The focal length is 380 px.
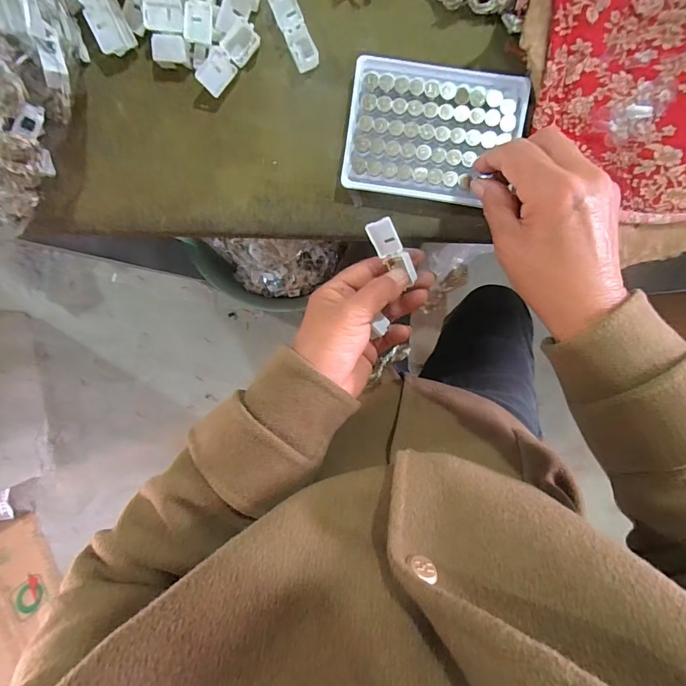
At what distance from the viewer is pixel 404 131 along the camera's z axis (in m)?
0.294

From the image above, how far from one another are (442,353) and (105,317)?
0.935 m

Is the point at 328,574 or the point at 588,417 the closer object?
the point at 328,574

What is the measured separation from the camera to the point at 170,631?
164 millimetres

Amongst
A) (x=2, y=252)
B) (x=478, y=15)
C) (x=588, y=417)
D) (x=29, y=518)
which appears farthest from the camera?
(x=29, y=518)

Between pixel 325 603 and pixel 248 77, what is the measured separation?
1.187 ft

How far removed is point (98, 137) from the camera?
33.2 centimetres

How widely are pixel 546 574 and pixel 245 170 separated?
33.6 cm

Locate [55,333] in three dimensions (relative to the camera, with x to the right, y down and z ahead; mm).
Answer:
(-759, -18, 1091)

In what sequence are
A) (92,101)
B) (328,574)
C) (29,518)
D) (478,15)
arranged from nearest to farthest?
(328,574)
(478,15)
(92,101)
(29,518)

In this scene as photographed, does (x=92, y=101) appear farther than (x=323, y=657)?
Yes

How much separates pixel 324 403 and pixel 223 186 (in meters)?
0.196

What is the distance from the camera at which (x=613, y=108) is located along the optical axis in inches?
10.93

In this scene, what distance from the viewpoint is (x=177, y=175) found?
330 millimetres

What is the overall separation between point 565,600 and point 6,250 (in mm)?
1232

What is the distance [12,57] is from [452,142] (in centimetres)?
29.0

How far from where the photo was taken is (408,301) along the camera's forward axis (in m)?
0.303

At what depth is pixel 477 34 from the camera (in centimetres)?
29.8

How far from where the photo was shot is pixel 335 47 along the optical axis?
0.309m

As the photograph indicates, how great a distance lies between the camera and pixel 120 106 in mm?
330

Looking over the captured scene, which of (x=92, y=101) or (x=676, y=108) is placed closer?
(x=676, y=108)

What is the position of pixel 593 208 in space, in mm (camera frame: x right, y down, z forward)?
(144, -77, 215)

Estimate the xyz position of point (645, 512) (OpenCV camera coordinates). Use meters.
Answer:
(0.203, 0.114, 0.236)
